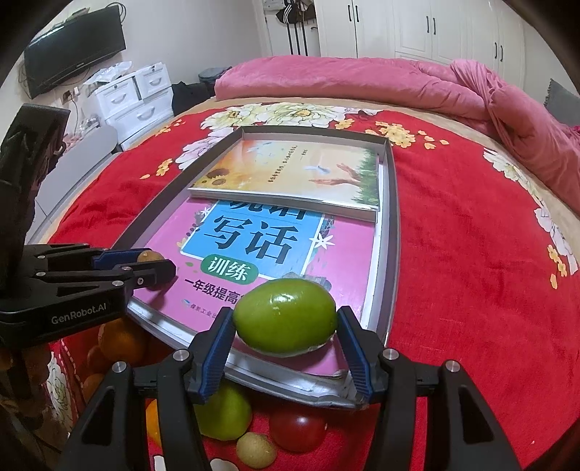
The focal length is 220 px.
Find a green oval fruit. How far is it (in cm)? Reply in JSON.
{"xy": [284, 316], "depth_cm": 10.1}
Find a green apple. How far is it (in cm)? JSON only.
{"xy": [224, 416], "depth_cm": 8.7}
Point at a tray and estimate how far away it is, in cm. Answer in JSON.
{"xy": [393, 232], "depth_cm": 14.7}
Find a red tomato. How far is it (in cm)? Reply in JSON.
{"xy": [299, 431], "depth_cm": 8.5}
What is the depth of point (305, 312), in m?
0.102
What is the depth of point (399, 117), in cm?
32.3
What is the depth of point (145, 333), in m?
0.131
